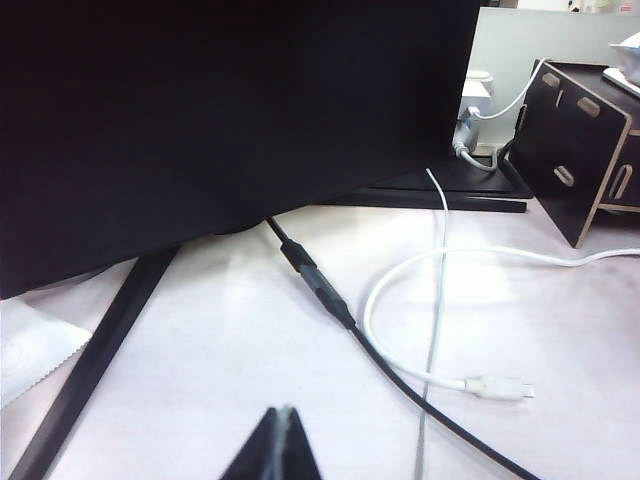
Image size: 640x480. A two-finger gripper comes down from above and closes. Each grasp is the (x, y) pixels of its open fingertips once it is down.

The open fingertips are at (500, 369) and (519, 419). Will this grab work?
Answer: Yes

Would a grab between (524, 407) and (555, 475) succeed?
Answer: No

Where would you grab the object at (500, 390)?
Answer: [[484, 369], [499, 417]]

